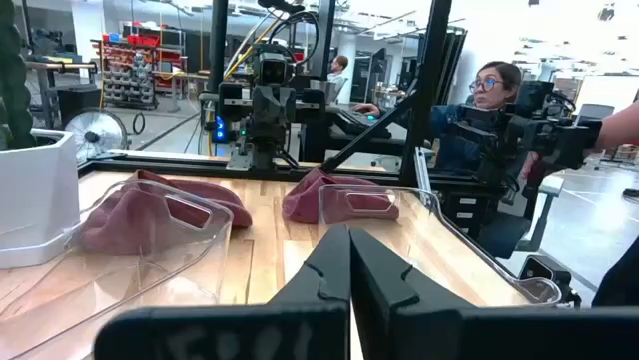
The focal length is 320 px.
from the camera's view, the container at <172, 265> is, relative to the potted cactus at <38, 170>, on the right.
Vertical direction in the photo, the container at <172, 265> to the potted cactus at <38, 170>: up.
